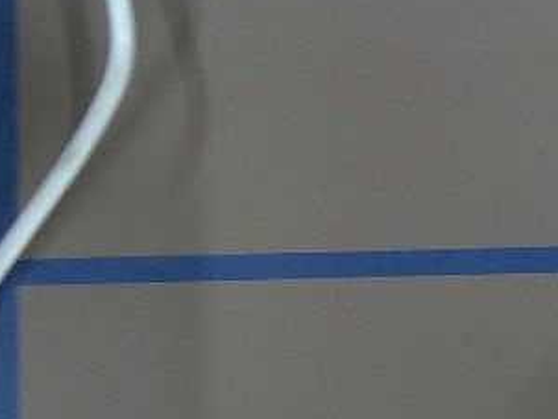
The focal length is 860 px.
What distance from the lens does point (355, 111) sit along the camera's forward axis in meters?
0.313

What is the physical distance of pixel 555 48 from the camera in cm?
30.9

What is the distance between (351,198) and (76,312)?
0.355ft

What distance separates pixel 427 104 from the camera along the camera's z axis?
31.2 centimetres

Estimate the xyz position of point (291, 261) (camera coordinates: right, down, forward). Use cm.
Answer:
(0.4, 1.9, 31.5)

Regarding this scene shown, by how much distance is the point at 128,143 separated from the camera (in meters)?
0.317

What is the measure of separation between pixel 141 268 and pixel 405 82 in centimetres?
11.8

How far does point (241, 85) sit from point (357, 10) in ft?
0.166

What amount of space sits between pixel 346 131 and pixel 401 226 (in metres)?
0.040

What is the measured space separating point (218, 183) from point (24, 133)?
7.2 centimetres

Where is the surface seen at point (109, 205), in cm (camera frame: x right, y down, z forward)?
(-6.1, -0.1, 31.8)

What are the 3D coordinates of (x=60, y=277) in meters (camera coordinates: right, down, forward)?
(-0.079, 0.025, 0.318)

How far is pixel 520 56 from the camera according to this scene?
310 millimetres

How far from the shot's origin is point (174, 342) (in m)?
0.317

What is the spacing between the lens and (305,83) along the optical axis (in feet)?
1.030

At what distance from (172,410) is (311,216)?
87 mm

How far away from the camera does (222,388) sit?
12.45 inches

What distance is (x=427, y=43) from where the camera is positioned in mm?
312
